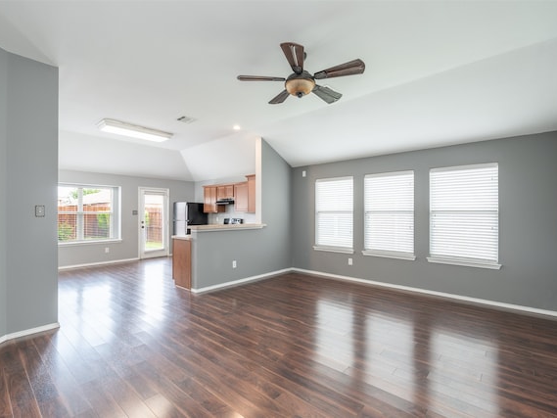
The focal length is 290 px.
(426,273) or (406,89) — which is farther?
(426,273)

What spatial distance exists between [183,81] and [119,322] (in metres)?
2.97

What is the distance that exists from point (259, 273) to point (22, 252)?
12.1 feet

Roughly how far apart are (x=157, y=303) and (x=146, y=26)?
3398mm

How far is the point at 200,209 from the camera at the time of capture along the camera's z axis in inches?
334

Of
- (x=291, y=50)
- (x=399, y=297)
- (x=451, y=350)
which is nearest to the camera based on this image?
(x=291, y=50)

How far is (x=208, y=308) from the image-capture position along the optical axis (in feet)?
12.8

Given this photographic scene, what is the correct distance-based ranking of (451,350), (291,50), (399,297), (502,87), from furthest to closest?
(399,297)
(502,87)
(451,350)
(291,50)

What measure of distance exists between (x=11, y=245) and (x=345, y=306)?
3.93 meters

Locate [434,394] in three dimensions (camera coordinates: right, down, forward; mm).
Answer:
(1117, 1330, 2097)

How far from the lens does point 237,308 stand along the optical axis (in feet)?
12.8

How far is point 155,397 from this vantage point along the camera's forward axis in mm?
1995

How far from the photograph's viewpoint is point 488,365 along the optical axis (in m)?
2.51

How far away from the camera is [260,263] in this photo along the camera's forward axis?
5684mm

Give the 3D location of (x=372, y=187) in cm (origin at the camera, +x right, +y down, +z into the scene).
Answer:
(173, -40, 536)

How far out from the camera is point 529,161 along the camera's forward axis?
3.86 meters

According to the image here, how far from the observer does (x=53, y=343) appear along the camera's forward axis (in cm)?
279

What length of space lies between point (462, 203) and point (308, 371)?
351 cm

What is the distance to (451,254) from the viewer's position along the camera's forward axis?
4.46 metres

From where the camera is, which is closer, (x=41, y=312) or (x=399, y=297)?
(x=41, y=312)

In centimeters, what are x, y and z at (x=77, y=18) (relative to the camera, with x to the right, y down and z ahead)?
(-164, -156, 231)

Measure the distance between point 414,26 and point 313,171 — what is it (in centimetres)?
381

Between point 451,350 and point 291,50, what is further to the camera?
point 451,350
